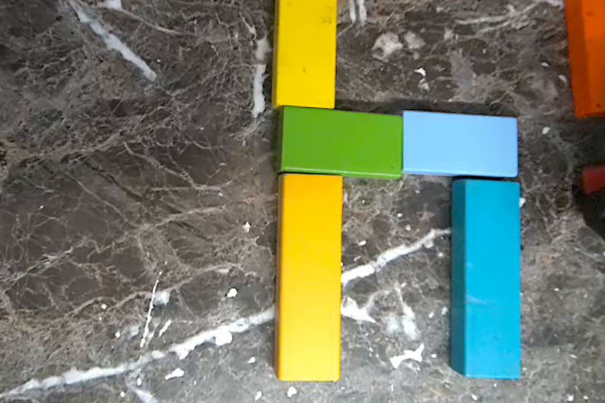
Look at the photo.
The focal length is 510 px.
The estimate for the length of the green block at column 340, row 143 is 6 cm.
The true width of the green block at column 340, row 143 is 3 cm.
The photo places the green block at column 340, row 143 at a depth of 25 cm.
